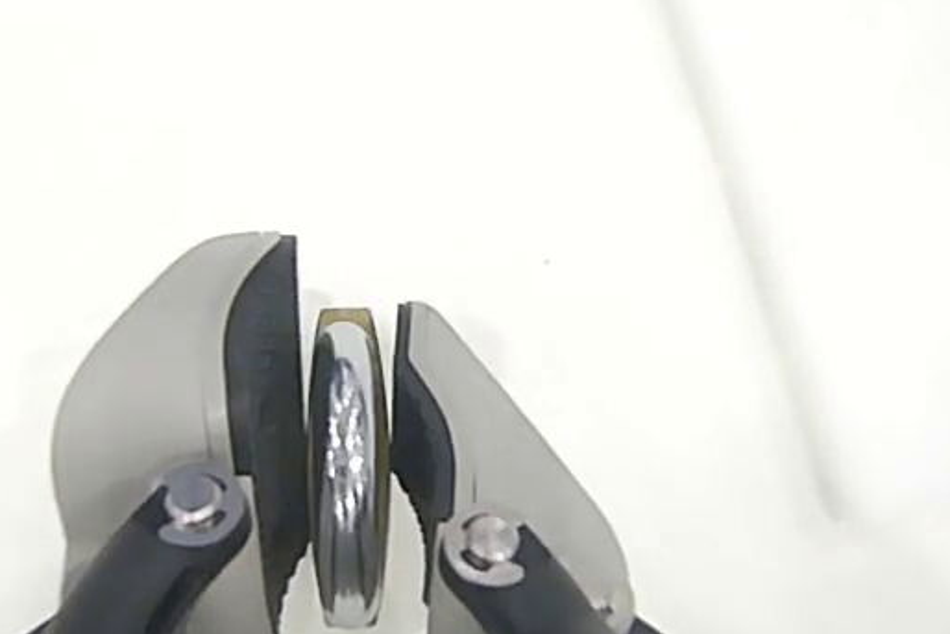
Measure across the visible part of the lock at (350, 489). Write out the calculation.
Actual size ≈ 4.2 cm
Endpoints: (346, 309), (354, 626)
Size in pixels = √((354 - 346)² + (626 - 309)²) = 317 px
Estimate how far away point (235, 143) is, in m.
0.160
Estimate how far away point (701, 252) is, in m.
0.164
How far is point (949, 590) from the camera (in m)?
0.164
